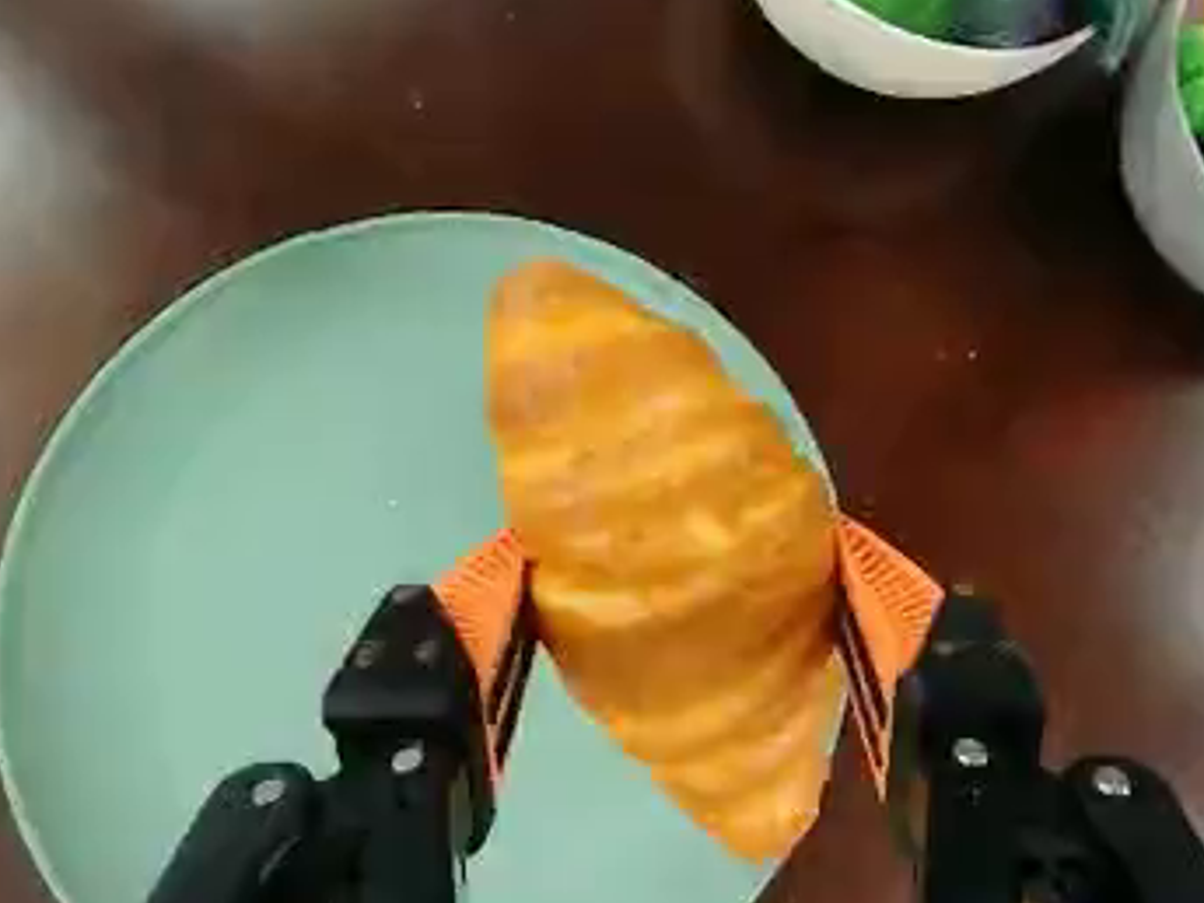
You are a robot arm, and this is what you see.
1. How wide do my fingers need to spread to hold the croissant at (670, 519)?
Approximately 6.2 cm.
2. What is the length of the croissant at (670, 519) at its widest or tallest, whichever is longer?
13.0 cm.
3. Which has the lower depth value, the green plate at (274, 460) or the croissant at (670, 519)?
The croissant is closer.
